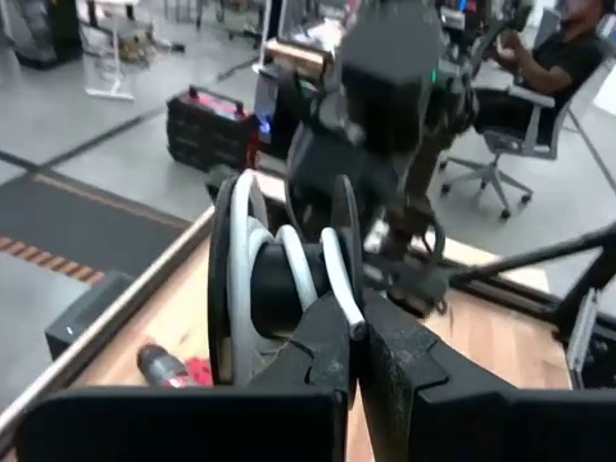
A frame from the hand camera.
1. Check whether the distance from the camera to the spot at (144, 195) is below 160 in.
yes
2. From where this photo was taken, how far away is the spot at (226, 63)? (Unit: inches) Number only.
166.7
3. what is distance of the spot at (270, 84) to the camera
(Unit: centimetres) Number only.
260.4
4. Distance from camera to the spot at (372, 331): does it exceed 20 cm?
no
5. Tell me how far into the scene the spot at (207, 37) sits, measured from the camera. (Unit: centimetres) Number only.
478.2
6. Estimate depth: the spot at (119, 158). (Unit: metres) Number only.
2.527
